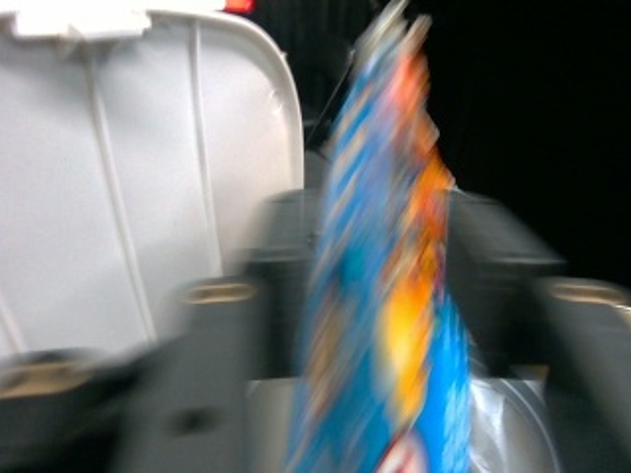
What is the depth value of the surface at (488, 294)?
8.2 centimetres
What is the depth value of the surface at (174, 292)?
14.2 centimetres
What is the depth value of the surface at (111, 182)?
11.4 centimetres
